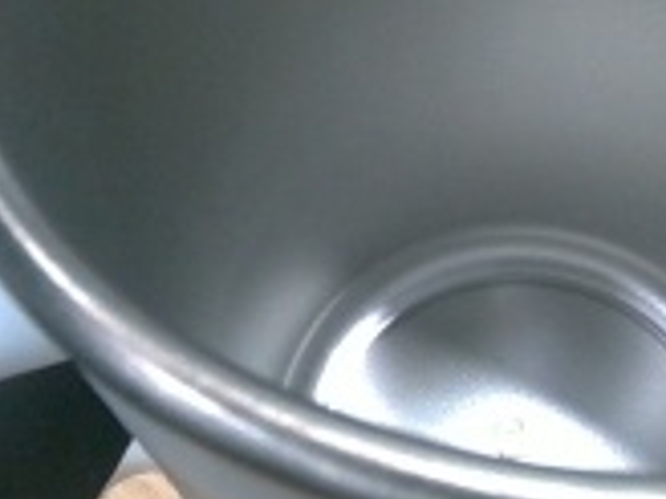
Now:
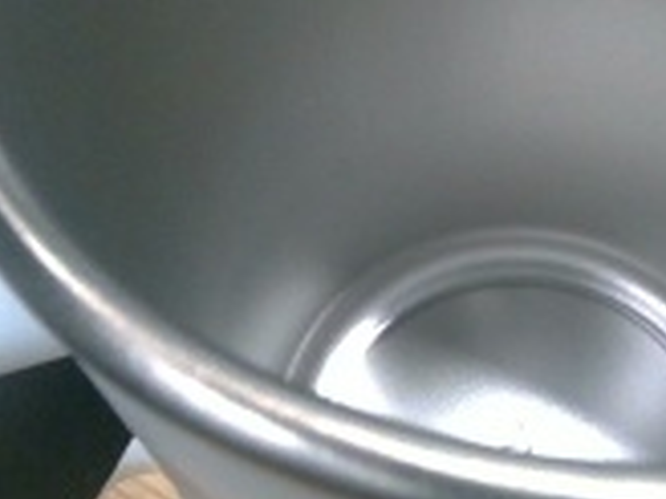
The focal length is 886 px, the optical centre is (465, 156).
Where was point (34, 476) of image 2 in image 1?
on the gripper
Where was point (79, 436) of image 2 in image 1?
on the gripper
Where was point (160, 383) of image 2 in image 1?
on the gripper
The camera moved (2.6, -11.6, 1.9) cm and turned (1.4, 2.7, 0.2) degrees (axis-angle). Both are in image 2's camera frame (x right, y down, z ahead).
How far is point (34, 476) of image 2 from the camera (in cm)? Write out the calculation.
Same point in image 1: it moves with the camera, so can't triangulate
Estimated depth ~ 6.8 cm
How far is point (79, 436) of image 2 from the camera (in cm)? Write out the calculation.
Same point in image 1: it moves with the camera, so can't triangulate
Estimated depth ~ 7.2 cm
